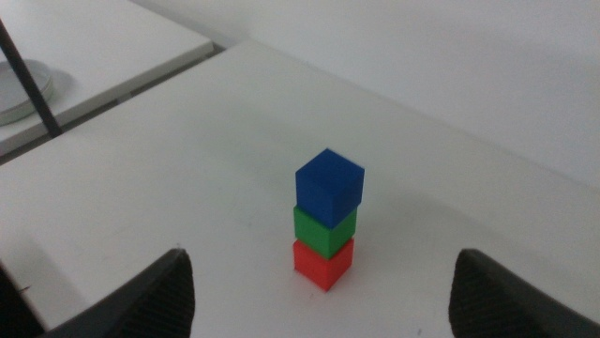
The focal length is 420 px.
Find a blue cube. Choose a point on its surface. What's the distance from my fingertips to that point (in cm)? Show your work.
Where the fingertips would meet: pixel (323, 281), depth ≈ 11.9 cm
Blue cube: pixel (330, 177), depth ≈ 40.4 cm
Forward = object depth − fingertip depth = 40.4 − 11.9 = 28.5 cm
Right of the fingertips ≈ 2.2 cm
Down from the fingertips ≈ -2.2 cm
Straight-line distance = √(forward² + right² + down²) = √(28.5² + 2.2² + (-2.2)²) = 28.7 cm
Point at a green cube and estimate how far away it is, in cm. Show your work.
Pixel: (325, 239)
Edges: (295, 232), (352, 234)
Span in pixels = √((352 − 295)² + (234 − 232)²) = 57 px
True span ≈ 6.3 cm
Distance from the camera = focal length × true span ÷ span in pixels = 420 × 6.3 ÷ 57 = 46.4 cm
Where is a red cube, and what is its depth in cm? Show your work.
Pixel: (323, 271)
Edges: (295, 266), (351, 264)
Span in pixels = √((351 − 295)² + (266 − 264)²) = 56 px
True span ≈ 6.7 cm
Distance from the camera = focal length × true span ÷ span in pixels = 420 × 6.7 ÷ 56 = 50.2 cm
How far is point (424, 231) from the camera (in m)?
0.55
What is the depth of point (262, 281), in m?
0.50
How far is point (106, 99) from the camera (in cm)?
79.6
